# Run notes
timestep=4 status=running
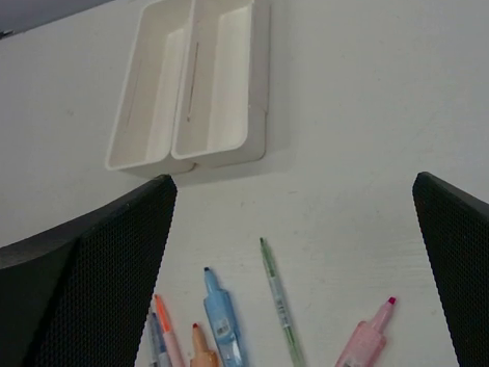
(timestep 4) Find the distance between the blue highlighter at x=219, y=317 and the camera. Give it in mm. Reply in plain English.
Along the camera's viewing axis, the blue highlighter at x=219, y=317 is 406 millimetres out.
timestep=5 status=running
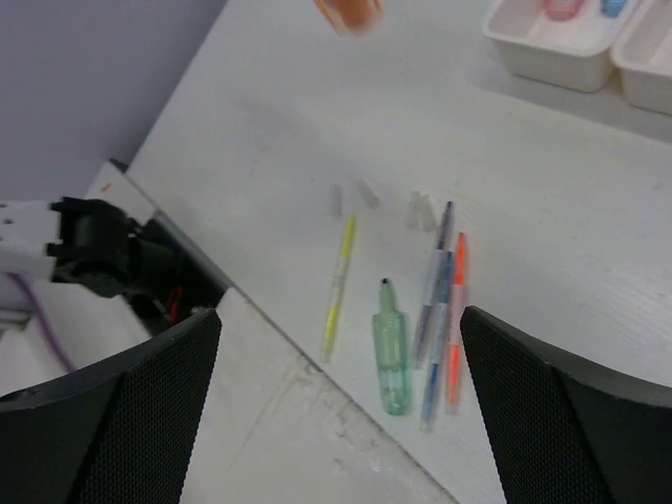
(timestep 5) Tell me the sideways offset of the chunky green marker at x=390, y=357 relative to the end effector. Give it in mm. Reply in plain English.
The sideways correction needed to align the end effector with the chunky green marker at x=390, y=357 is 40 millimetres right.
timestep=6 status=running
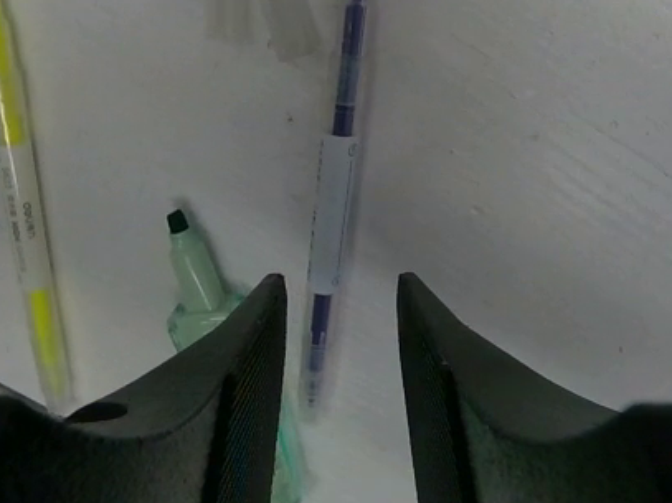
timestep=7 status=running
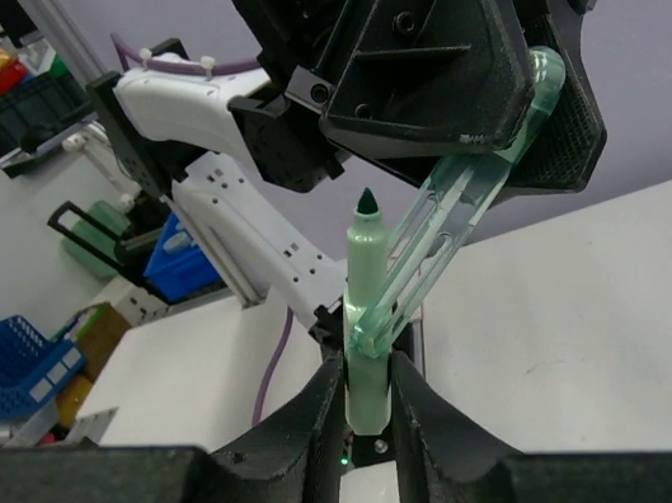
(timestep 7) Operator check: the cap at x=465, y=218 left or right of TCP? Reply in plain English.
The side of the gripper that the cap at x=465, y=218 is on is the right.
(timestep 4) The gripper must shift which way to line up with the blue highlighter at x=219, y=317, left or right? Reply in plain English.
The blue highlighter at x=219, y=317 lies to the gripper's left.
